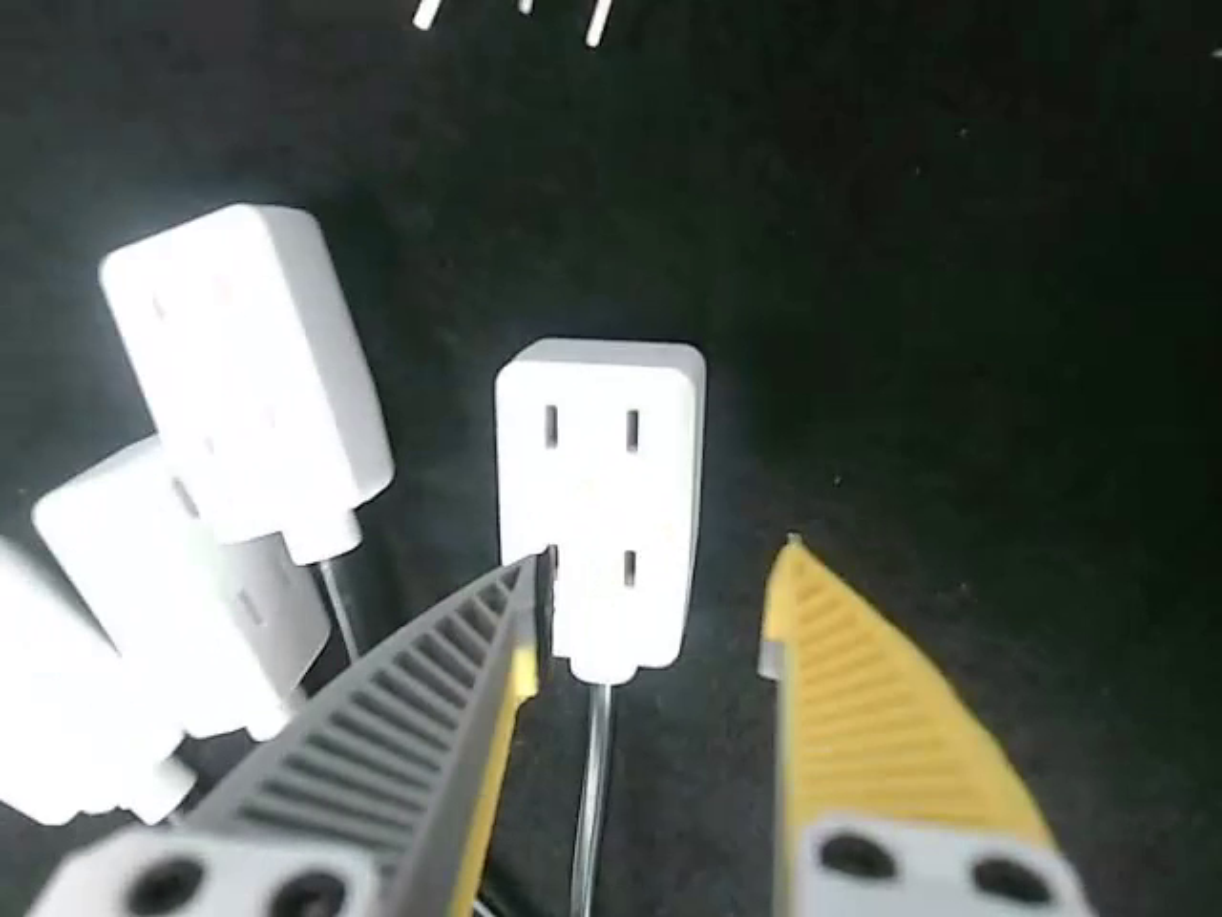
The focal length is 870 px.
- What distance separates the white outlet socket at pixel (600, 419) from the camera? No need to be exact.
- approximately 12 centimetres
- is the white outlet socket at pixel (600, 419) over 5.7 centimetres wide
Reply YES or NO.
- NO
- How much does the white outlet socket at pixel (600, 419) measure along its longest side? No need to be exact.
- approximately 5 centimetres
